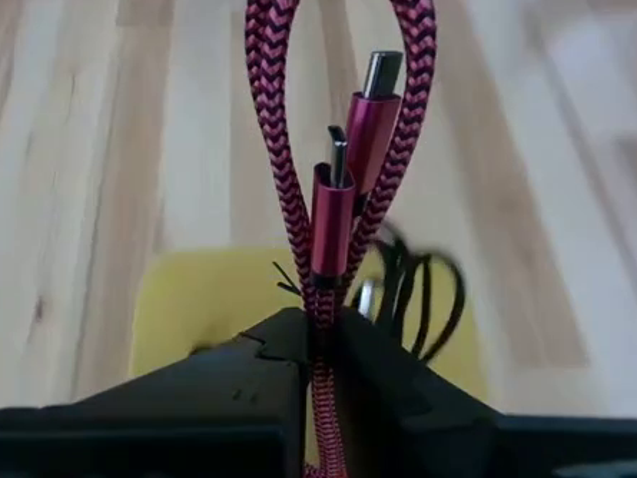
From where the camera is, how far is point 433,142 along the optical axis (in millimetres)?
297

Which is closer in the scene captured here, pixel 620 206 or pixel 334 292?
pixel 334 292

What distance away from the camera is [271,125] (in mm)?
80

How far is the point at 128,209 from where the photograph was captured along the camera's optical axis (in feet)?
0.857

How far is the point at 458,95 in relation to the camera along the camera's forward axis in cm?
31.7

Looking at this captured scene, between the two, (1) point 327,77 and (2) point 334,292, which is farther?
(1) point 327,77

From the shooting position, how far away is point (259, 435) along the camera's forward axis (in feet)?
0.113

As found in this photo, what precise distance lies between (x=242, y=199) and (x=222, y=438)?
0.241 metres

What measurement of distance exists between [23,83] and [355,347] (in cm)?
33.3

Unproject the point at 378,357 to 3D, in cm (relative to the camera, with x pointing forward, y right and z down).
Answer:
(7.8, 1.0, 2.0)

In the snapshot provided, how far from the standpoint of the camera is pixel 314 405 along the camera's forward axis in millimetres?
96

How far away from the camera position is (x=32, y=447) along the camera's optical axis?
0.032m

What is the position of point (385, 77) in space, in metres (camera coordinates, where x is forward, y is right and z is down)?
(0.083, 0.011, -0.028)

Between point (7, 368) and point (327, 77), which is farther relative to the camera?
point (327, 77)

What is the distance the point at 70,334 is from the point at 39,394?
0.104ft

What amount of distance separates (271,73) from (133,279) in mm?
194

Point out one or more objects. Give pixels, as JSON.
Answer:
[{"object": "magenta cable", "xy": [332, 229]}]

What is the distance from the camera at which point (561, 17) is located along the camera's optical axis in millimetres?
361
